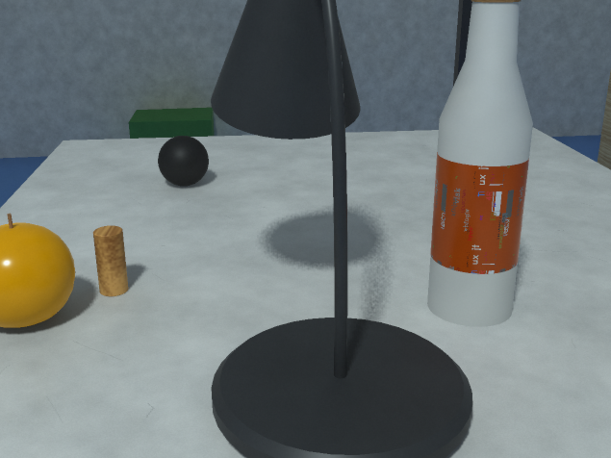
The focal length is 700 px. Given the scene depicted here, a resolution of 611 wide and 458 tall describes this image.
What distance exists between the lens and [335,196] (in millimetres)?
365

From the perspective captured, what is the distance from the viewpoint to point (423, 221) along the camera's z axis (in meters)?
0.681

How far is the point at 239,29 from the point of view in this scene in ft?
1.424

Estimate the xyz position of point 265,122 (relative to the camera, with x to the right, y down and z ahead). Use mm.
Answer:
(-25, -66, 431)

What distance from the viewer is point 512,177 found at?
453 mm

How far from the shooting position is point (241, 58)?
0.430 meters

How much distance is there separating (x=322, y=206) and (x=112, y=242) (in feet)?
0.871

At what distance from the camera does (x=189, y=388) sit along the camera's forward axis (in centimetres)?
41.8

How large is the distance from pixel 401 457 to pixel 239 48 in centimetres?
25.5

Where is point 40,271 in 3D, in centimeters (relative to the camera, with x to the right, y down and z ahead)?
(-17.4, 2.8, 45.7)

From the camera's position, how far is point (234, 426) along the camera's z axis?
0.360 m

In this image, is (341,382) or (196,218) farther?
(196,218)

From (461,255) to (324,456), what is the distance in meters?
0.190

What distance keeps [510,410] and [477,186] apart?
0.460ft

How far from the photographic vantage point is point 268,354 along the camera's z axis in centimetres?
42.0

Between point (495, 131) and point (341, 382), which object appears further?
point (495, 131)

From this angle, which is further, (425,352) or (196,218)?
(196,218)

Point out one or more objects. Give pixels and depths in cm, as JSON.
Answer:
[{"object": "ball", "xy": [183, 161], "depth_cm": 75.5}, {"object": "cylinder", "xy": [111, 261], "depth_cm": 52.0}, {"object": "bottle", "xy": [482, 165], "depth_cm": 44.8}]
